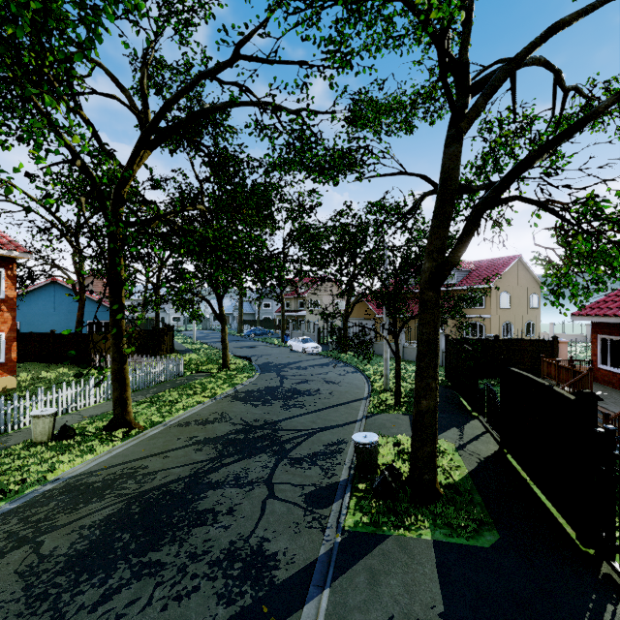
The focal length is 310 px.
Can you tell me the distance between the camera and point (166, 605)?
14.4 ft

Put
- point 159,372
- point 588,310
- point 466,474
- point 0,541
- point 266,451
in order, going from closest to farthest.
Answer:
point 0,541 < point 466,474 < point 266,451 < point 588,310 < point 159,372

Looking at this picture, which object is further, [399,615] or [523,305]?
[523,305]

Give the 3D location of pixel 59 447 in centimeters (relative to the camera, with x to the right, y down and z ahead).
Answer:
(-747, 409, 925)

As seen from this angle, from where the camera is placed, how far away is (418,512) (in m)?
6.21

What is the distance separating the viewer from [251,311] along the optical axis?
233 feet

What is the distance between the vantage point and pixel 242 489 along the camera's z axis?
7203 mm

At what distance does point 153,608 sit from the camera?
4.33 metres

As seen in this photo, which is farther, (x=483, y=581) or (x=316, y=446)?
(x=316, y=446)

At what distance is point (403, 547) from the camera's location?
5367 mm

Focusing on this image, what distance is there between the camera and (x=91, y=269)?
1989cm

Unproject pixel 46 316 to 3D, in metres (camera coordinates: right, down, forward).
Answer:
(-25.00, 0.60, 29.36)

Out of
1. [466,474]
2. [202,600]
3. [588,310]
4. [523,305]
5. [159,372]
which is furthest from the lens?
[523,305]

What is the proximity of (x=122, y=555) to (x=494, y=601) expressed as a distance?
5.84 metres

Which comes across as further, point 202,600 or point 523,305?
point 523,305

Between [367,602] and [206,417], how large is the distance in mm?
9095

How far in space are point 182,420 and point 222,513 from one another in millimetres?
6179

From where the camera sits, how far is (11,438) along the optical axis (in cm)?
979

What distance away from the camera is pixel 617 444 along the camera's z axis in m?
8.33

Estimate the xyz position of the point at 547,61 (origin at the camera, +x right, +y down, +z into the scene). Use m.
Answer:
(6.67, -6.97, 8.70)

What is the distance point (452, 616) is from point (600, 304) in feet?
47.9

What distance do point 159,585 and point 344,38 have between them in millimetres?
10932

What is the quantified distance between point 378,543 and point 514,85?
10.6 meters
